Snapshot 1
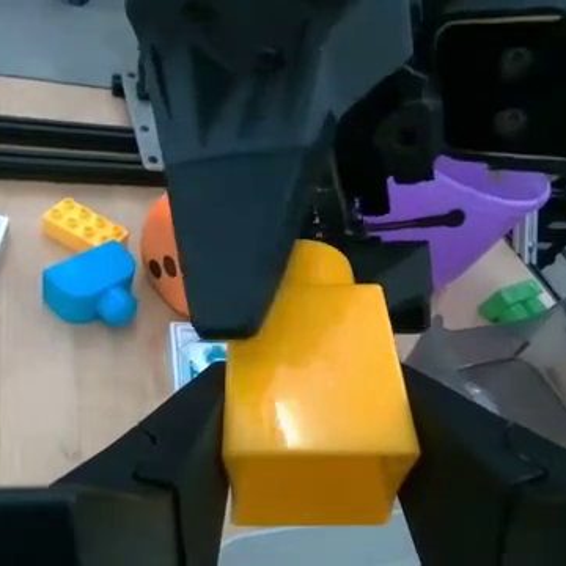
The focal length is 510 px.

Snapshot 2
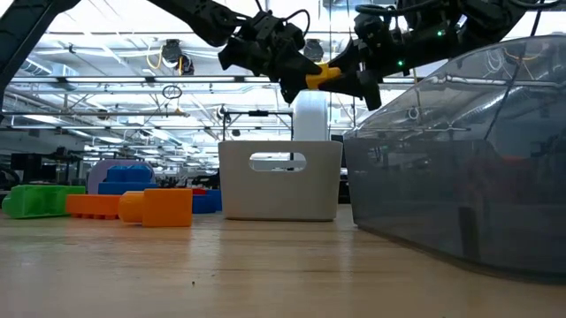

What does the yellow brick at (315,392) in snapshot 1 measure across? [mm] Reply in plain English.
Around 31mm, I'd say.
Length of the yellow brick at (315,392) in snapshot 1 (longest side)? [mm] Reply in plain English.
close to 57mm
